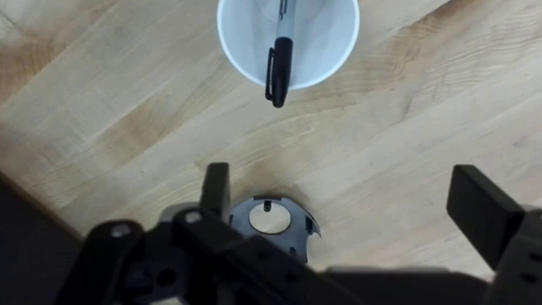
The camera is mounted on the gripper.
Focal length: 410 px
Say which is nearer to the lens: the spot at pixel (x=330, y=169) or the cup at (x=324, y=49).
the cup at (x=324, y=49)

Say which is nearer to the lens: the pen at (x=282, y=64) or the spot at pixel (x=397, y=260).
the pen at (x=282, y=64)

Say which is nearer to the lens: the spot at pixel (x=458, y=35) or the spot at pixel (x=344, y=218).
the spot at pixel (x=458, y=35)

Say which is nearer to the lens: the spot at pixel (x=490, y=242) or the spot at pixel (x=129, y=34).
the spot at pixel (x=490, y=242)

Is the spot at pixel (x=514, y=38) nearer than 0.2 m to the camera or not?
no

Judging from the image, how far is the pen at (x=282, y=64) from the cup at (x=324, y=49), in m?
0.043 m

